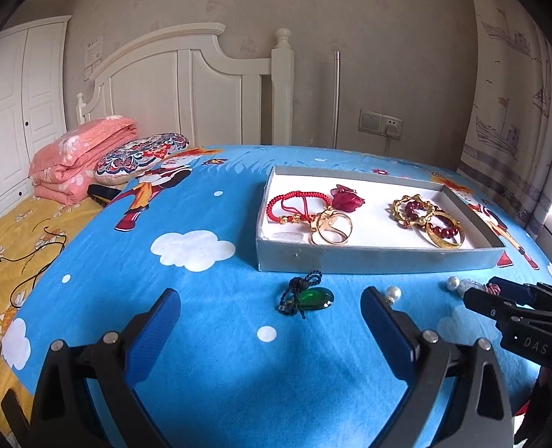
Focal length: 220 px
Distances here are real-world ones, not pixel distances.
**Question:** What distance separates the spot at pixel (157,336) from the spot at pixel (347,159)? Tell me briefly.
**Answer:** It comes to 0.475 m.

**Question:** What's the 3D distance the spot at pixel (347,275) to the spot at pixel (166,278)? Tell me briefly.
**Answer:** 0.154 m or so.

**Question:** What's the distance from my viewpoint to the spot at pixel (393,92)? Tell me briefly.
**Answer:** Around 0.655 m.

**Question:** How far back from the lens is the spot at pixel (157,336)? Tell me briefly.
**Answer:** Estimated at 0.077 m.

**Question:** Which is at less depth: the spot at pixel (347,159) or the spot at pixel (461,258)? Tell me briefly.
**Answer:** Looks like the spot at pixel (461,258).

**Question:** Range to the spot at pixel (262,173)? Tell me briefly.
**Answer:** Approximately 0.372 m.

